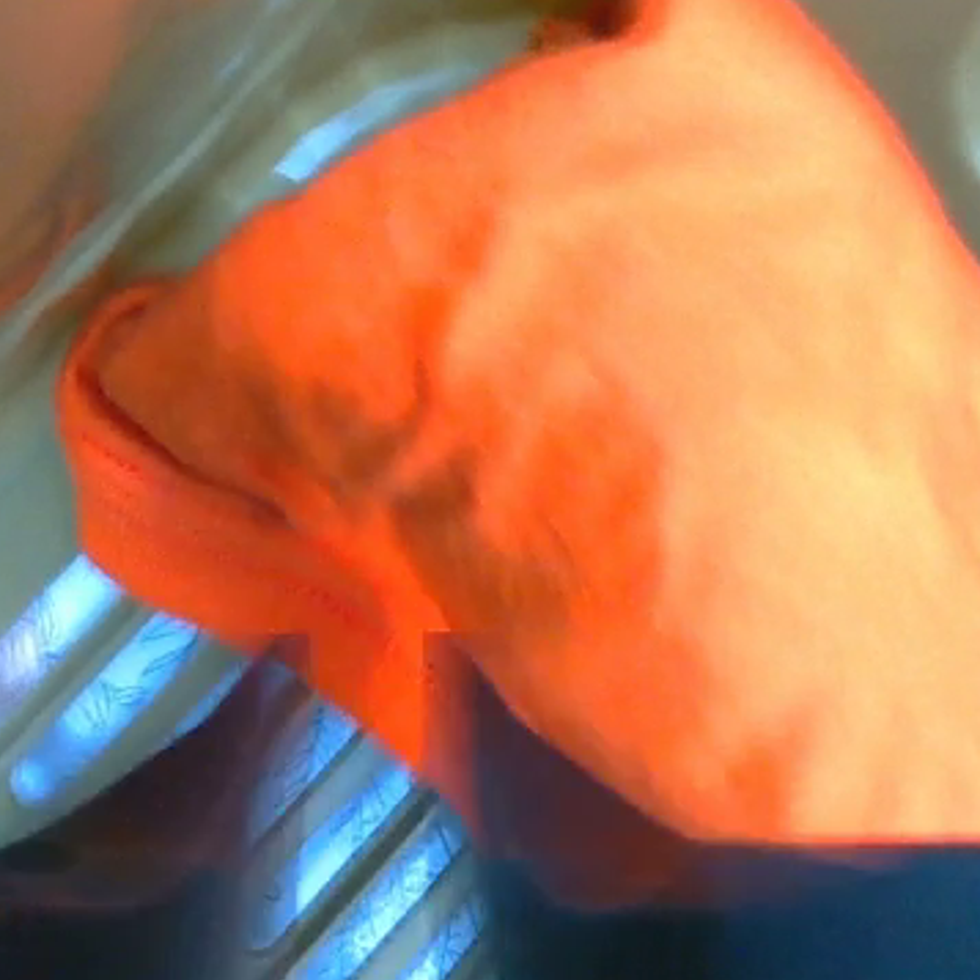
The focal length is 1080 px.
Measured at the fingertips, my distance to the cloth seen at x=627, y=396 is 5 cm.
